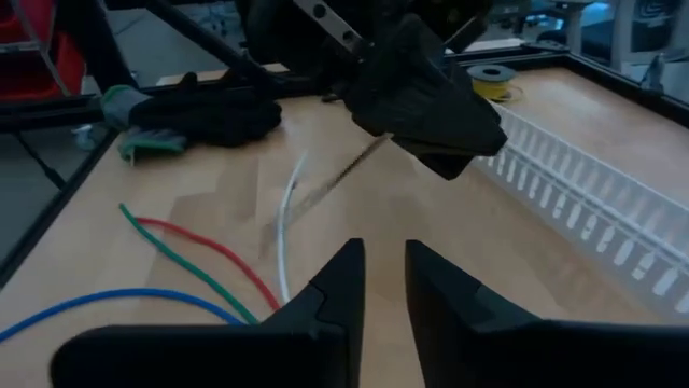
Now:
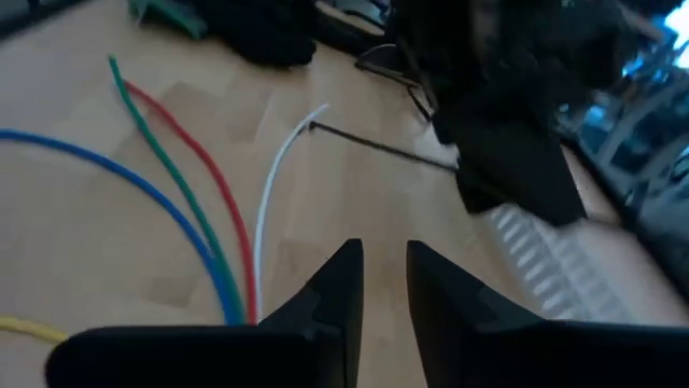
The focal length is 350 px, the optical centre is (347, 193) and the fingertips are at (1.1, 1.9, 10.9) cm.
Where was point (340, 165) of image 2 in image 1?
[339, 198]
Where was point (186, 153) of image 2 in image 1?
[205, 253]
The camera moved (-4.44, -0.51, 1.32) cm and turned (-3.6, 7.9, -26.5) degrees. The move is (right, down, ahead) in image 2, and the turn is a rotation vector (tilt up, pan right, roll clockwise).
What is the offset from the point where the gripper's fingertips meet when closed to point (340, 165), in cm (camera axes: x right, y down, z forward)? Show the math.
Same point in image 1: (339, 198)
Lens distortion: small
With the camera's turn undone = (339, 198) rotated by (3.6, -7.9, 26.5) degrees = (296, 161)
Shift in x = 296 - 340 = -44 px
Pixels from centre = 296 - 347 = -51 px
Depth = (focal length * move right - pixels from centre * move ahead) / shift = (350 * (-4.44) - (-51) * 1.32) / (-44) = (-1554 - (-67.32)) / (-44) = -1486.68 / (-44) = 33.8 cm
Right of the camera = (x - centre x) * depth / focal length = (340 - 347) * 33.8 / 350 = -0.7 cm
Down from the camera = (y - centre y) * depth / focal length = (165 - 193) * 33.8 / 350 = -2.7 cm
Offset = (right, down, depth) - fingertips = (-0.7, -2.7, 33.8) - (1.1, 1.9, 10.9) = (-1.8, -4.6, 22.9) cm
Would the fingertips close on that exact spot? no
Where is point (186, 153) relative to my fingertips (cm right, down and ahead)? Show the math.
Same point in image 1: (205, 253)
Lens distortion: small
With the camera's turn undone = (205, 253) rotated by (3.6, -7.9, 26.5) degrees = (139, 149)
Shift in x = 139 - 186 = -47 px
Pixels from centre = 139 - 347 = -208 px
Depth = (focal length * move right - pixels from centre * move ahead) / shift = (350 * (-4.44) - (-208) * 1.32) / (-47) = (-1554 - (-274.56)) / (-47) = -1279.44 / (-47) = 27.2 cm
Right of the camera = (x - centre x) * depth / focal length = (186 - 347) * 27.2 / 350 = -12.5 cm
Down from the camera = (y - centre y) * depth / focal length = (153 - 193) * 27.2 / 350 = -3.1 cm
Offset = (right, down, depth) - fingertips = (-12.5, -3.1, 27.2) - (1.1, 1.9, 10.9) = (-13.6, -5.0, 16.3) cm
Would the fingertips close on that exact spot? no
